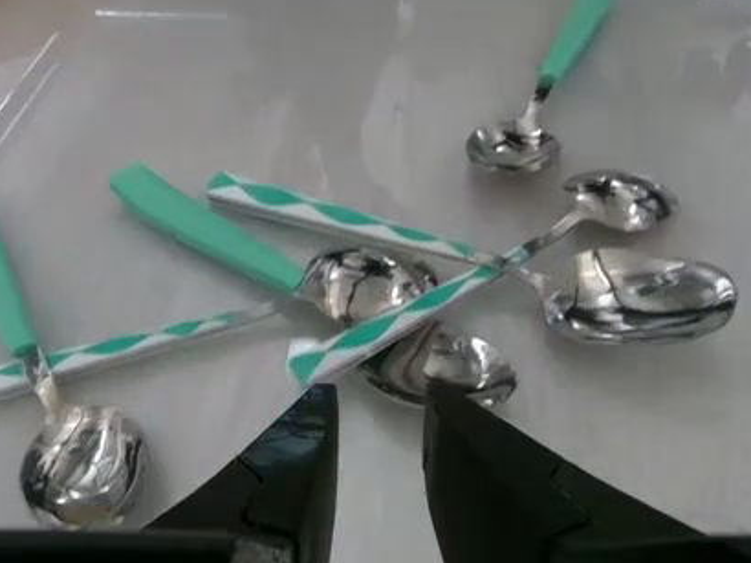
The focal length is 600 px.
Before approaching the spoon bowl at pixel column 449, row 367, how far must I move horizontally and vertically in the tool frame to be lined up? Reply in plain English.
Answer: It's 1.2 inches to the right and 1.0 inches down.
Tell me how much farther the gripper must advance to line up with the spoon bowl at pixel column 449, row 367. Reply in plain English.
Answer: About 3.0 inches along the axis.
